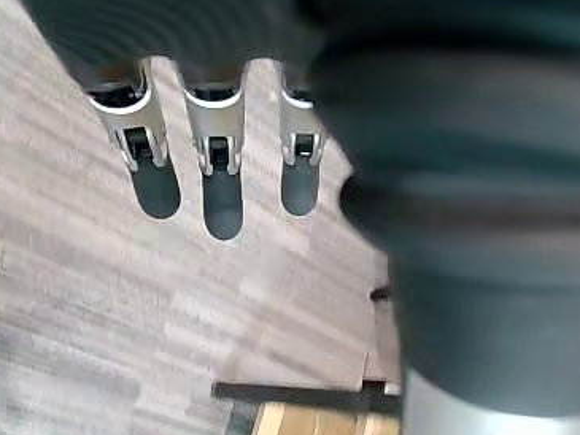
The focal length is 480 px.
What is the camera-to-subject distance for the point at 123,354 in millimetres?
574

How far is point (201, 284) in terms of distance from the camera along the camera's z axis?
67.0cm

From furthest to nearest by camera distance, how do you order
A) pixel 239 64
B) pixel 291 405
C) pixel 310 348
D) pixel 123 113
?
pixel 310 348 → pixel 291 405 → pixel 123 113 → pixel 239 64

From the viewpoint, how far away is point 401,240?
0.066 meters

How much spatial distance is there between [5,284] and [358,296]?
0.570m

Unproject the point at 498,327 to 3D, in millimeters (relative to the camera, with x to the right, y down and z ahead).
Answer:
(30, 16, 69)

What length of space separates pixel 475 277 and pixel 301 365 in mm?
722

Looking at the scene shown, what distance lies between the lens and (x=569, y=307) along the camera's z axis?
0.219 ft

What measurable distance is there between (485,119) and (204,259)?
0.647 metres

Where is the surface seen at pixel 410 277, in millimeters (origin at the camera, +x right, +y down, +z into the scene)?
(17, 9, 70)

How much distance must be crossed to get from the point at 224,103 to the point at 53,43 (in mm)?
47

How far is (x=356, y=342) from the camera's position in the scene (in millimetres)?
835

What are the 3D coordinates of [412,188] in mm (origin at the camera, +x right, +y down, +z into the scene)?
(16, -3, 64)

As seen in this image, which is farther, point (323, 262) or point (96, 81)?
point (323, 262)

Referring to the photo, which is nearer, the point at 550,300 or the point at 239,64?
the point at 550,300

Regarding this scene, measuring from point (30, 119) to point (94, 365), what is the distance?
0.306 metres

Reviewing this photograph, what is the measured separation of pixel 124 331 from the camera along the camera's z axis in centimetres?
58.3

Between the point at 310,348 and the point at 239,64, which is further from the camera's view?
the point at 310,348

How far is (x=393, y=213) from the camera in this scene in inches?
2.61

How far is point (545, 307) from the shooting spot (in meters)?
0.066

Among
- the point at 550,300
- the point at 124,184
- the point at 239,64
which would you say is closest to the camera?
the point at 550,300

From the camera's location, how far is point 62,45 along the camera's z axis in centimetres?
8.8
